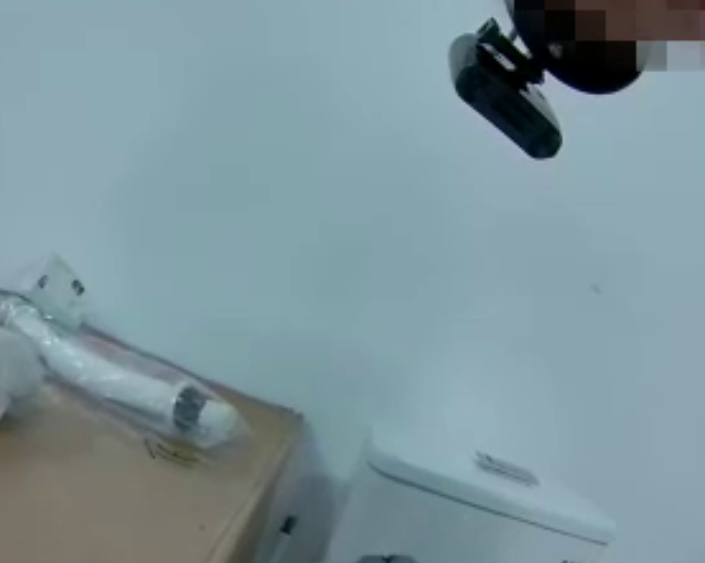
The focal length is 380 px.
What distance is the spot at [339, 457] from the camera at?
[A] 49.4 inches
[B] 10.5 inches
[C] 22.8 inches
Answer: [C] 22.8 inches
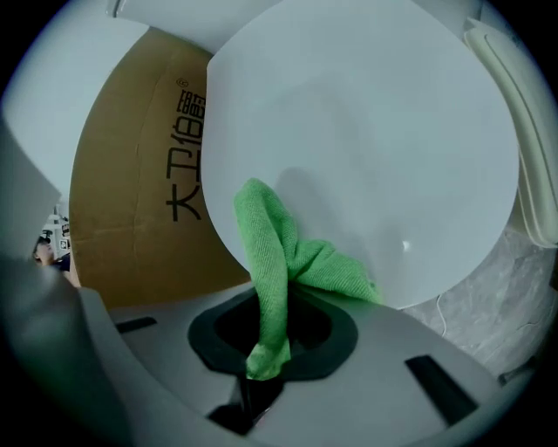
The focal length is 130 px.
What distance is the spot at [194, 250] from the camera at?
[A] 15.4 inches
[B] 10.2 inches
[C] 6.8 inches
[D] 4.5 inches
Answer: [B] 10.2 inches
